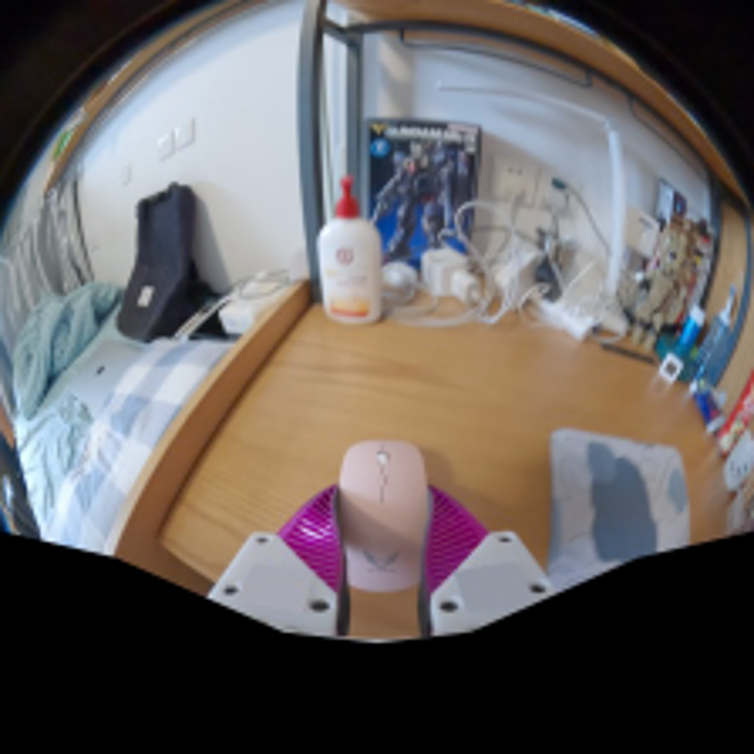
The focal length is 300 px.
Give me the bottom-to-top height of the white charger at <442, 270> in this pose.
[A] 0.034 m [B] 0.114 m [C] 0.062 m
[C] 0.062 m
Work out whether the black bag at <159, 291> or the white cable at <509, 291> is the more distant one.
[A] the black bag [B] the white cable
[A] the black bag
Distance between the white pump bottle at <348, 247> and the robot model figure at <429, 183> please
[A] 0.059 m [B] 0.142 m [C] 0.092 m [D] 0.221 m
[D] 0.221 m
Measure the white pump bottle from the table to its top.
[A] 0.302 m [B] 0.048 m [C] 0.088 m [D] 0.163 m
[D] 0.163 m
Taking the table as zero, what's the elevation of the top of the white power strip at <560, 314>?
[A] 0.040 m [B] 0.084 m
[A] 0.040 m
